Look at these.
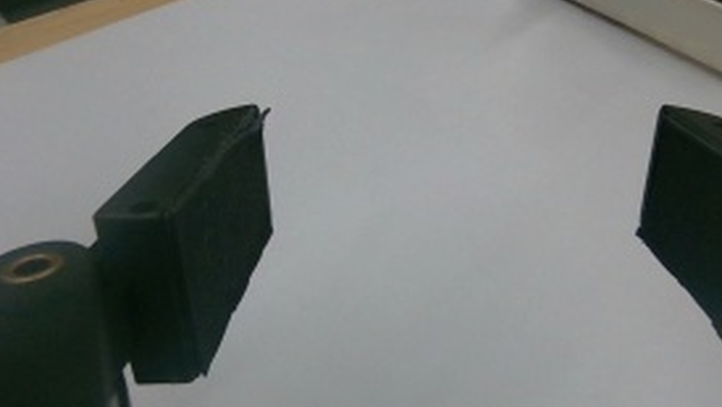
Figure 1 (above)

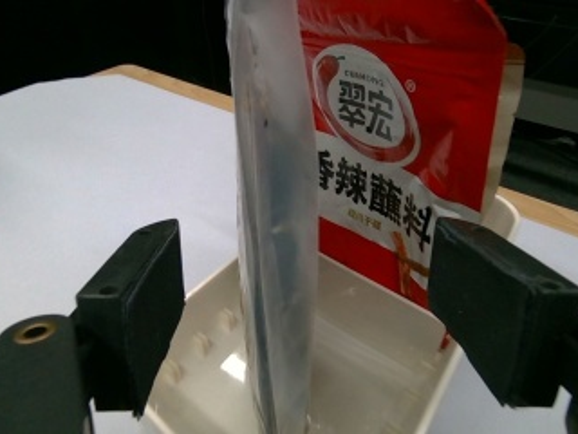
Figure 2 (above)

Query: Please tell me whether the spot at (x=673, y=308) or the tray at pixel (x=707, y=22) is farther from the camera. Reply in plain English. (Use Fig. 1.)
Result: The tray at pixel (x=707, y=22) sits farther back.
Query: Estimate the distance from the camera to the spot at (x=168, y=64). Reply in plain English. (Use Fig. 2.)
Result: Around 1498mm.
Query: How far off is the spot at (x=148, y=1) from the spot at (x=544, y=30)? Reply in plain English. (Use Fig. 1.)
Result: roughly 303mm
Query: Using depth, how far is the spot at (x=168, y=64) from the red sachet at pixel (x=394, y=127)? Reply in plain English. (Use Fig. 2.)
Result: Estimated: 1506mm.
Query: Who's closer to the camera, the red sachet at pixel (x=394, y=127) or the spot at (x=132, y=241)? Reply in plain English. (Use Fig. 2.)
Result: The spot at (x=132, y=241) is nearer.
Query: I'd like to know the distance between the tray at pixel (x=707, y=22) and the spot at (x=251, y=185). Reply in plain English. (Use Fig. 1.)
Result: Estimated: 386mm.
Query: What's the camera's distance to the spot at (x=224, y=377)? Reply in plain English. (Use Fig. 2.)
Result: I'd say 251mm.
